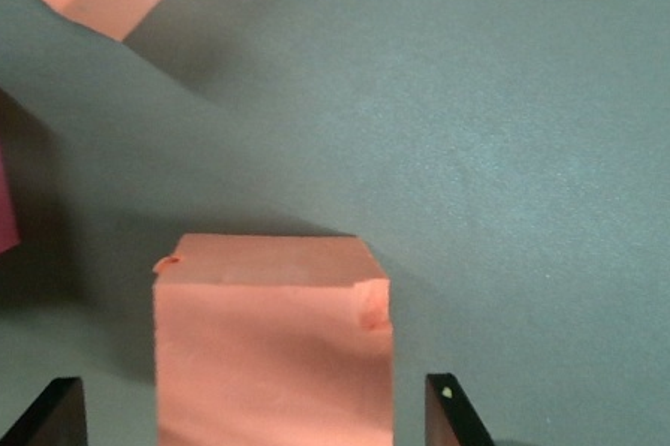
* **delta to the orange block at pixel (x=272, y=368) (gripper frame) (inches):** right by 0.2, up by 0.4 and back by 0.5
